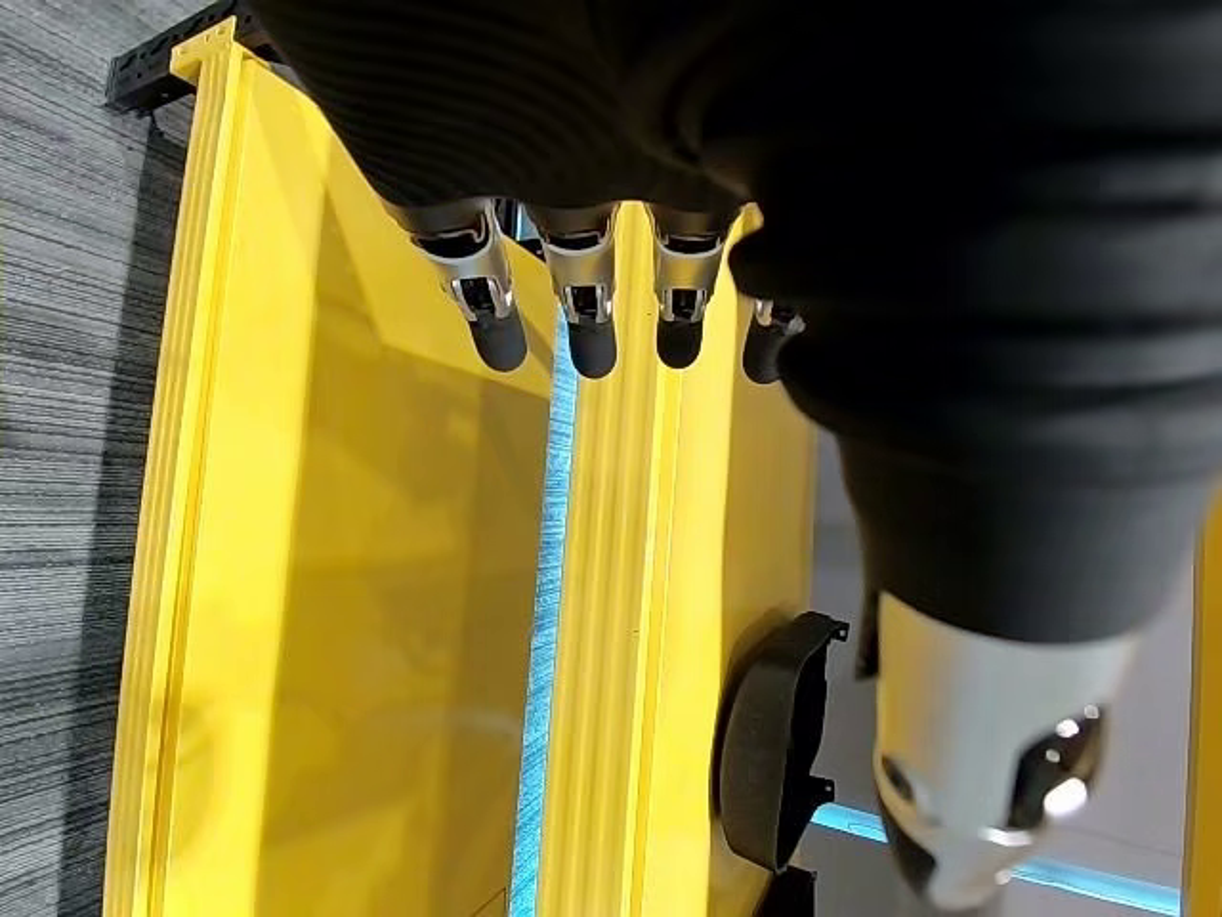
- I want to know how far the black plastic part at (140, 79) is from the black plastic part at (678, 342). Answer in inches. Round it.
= 26
